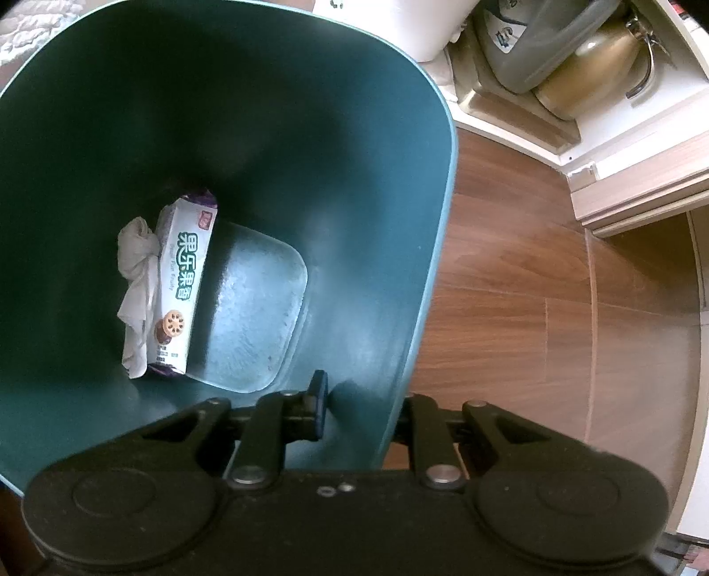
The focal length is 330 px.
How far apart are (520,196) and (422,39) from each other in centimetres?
28.9

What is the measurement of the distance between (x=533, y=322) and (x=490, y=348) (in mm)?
95

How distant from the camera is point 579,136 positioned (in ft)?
1.42

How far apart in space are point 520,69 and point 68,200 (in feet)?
1.77

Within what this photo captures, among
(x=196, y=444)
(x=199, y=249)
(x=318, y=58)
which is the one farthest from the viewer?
(x=199, y=249)

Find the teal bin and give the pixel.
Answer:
(434, 248)

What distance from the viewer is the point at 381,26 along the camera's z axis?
14.16 inches

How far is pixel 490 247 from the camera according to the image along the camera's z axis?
0.43 m

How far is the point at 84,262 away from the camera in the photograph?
168 millimetres

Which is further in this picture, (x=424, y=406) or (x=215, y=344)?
(x=215, y=344)

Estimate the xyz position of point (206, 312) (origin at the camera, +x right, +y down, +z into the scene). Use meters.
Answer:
(-0.111, 0.006, 0.255)

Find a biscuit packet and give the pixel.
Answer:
(184, 284)

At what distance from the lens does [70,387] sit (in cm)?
15.6

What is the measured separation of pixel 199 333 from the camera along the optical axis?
25.5 centimetres

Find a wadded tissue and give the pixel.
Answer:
(138,284)

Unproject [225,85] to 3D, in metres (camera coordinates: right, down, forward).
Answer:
(-0.060, -0.111, 0.135)

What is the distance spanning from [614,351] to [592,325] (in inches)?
4.36

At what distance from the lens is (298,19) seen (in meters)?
0.10

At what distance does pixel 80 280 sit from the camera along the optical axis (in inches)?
6.59

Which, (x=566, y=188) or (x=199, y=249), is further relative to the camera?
(x=566, y=188)
